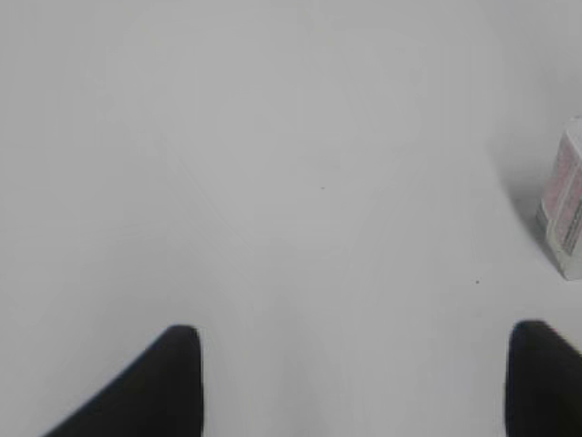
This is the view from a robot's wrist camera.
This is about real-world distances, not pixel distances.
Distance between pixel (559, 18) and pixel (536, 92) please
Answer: approx. 109 millimeters
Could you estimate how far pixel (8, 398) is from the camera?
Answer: approx. 375 millimeters
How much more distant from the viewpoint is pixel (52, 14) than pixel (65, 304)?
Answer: approx. 192 millimeters
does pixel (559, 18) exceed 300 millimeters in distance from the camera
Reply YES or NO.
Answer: YES
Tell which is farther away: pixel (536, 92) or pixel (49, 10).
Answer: pixel (49, 10)
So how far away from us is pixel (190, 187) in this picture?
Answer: approx. 462 millimeters
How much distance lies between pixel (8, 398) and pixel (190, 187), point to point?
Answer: approx. 165 millimeters
